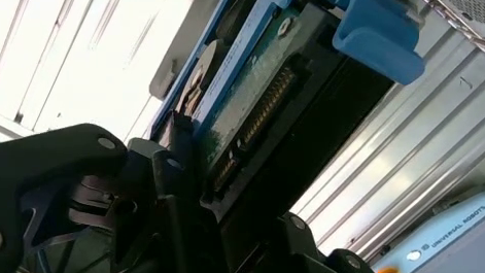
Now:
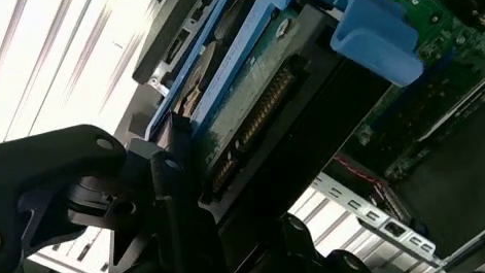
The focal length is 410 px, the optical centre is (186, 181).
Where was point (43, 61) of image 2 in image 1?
out of view
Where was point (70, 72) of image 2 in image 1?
out of view
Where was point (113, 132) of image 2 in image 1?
[190, 4]
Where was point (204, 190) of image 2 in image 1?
moved
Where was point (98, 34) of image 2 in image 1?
out of view
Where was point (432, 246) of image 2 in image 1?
out of view
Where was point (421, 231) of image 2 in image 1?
out of view
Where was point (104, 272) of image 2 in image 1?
hidden
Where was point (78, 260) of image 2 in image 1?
hidden
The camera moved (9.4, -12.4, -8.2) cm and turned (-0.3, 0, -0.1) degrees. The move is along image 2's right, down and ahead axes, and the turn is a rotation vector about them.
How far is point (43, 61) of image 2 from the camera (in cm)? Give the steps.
In image 1: out of view, so can't triangulate
Depth by eye ≈ 45.7 cm
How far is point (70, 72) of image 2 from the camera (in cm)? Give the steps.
In image 1: out of view, so can't triangulate
Depth by eye ≈ 46.3 cm
